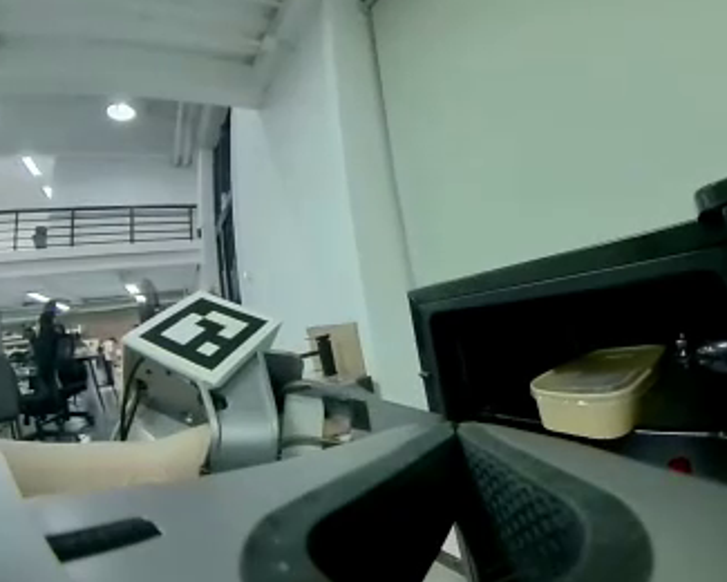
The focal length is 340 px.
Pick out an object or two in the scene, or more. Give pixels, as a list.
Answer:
- fridge [625,348]
- container [596,390]

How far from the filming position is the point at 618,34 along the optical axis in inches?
20.94

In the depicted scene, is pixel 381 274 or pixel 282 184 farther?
pixel 282 184

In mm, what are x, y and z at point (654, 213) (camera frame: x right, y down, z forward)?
(628, -164, 551)

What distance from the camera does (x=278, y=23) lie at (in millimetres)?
1817

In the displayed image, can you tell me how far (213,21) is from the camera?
1868 mm

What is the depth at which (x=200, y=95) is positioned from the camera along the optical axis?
224.5 cm

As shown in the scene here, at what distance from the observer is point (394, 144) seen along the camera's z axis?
137.1 cm

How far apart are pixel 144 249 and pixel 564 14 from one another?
6.613 meters

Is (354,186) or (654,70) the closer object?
(654,70)

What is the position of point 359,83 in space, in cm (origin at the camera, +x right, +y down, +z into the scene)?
(-5.6, -93.9, 140.5)

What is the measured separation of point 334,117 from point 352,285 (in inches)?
29.09

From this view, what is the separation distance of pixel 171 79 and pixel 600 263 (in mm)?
2864

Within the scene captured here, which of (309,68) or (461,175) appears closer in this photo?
(461,175)

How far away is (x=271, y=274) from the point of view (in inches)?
87.94

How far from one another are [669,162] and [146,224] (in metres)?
6.897

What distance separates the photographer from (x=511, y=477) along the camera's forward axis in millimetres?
75

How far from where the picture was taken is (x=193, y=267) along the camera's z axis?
592.7cm
